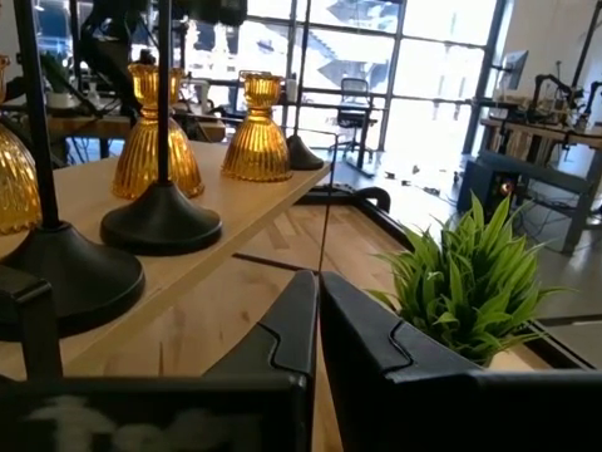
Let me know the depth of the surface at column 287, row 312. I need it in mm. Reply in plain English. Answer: I'd say 82 millimeters.
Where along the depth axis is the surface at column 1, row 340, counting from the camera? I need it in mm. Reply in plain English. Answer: Depth: 139 millimeters.
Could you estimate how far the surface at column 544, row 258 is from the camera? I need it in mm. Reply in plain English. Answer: Somewhere near 3025 millimeters.
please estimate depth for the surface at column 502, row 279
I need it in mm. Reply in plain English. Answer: Around 280 millimeters.
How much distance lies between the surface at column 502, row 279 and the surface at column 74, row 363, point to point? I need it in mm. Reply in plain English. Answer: Just about 257 millimeters.
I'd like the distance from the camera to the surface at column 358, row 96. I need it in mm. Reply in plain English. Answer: The surface at column 358, row 96 sits about 4939 millimeters away.
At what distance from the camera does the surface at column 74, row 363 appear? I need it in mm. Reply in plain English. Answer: The surface at column 74, row 363 sits about 133 millimeters away.
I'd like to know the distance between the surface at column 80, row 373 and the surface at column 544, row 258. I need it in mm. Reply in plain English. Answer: Estimated: 3430 millimeters.
